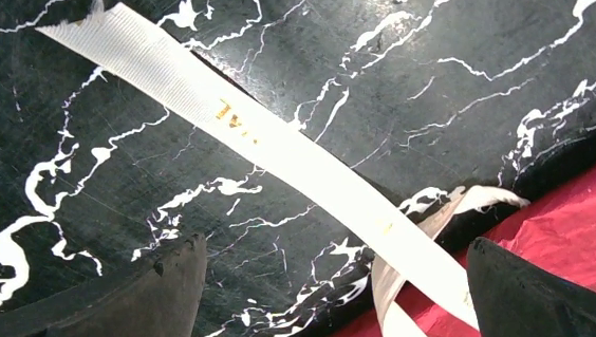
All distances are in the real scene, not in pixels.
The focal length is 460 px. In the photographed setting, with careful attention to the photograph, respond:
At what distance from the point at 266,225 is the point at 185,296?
10.8 centimetres

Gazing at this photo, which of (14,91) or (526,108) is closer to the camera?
(14,91)

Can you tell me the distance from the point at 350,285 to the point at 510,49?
0.540 feet

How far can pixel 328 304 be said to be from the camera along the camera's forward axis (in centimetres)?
28.9

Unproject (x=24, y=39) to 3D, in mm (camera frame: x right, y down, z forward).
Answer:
(-94, -44, 169)

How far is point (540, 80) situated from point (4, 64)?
0.231 metres

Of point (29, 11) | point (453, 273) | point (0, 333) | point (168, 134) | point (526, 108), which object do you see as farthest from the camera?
point (453, 273)

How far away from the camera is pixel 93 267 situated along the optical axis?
23.3cm

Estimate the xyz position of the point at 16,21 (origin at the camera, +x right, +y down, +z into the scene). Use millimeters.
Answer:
(-94, -49, 165)

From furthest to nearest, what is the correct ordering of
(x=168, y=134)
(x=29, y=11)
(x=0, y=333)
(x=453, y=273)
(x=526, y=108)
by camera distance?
(x=453, y=273) → (x=526, y=108) → (x=168, y=134) → (x=29, y=11) → (x=0, y=333)

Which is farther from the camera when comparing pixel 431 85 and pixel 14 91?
pixel 431 85

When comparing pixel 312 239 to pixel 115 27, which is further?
pixel 312 239

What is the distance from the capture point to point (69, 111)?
186mm

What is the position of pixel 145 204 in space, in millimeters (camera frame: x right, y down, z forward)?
(-70, 17, 218)

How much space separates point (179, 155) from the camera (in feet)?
0.677

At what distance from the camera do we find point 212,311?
270mm

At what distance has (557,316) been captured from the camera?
0.267 ft

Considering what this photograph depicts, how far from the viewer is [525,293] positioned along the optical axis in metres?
0.095

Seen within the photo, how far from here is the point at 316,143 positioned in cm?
21.7

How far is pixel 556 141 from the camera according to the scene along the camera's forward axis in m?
0.247

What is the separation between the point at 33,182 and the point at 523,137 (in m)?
0.238

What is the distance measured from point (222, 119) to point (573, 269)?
9.45 inches
